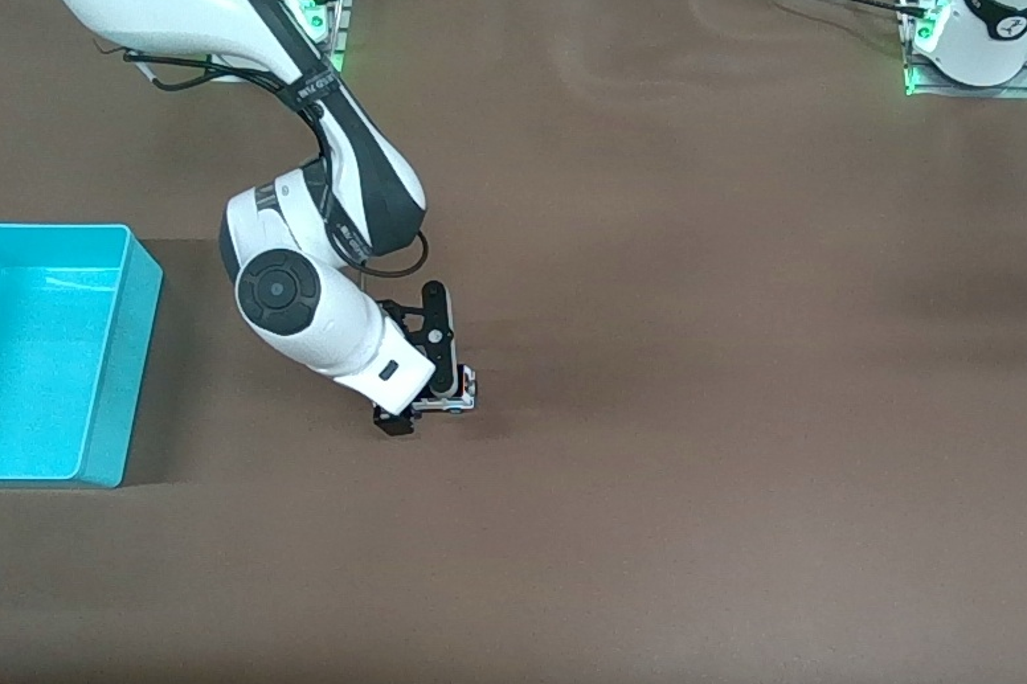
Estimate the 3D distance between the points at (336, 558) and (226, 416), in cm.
23.7
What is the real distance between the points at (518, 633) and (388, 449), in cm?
27.9
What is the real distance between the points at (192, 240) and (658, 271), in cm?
63.3
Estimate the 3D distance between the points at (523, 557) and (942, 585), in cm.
49.9
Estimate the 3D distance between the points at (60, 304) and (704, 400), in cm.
85.5
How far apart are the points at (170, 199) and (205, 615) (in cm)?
57.4
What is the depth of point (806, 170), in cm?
120.4
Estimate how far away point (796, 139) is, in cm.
121.4
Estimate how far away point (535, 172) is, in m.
1.204
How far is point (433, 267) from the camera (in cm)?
115.4
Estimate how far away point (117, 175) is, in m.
1.203
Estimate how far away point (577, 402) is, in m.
1.099
